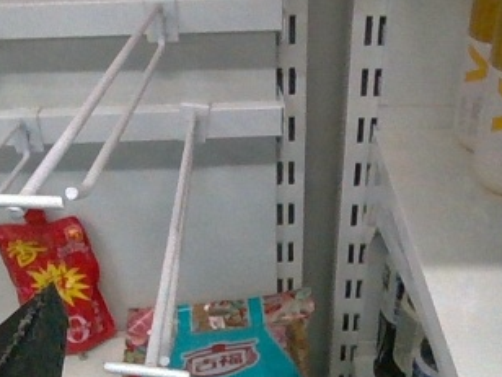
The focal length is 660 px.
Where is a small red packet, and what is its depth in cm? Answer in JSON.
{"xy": [46, 252], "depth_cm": 64.0}
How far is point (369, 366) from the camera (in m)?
0.739
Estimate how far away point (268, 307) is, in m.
0.686
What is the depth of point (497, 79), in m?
0.470
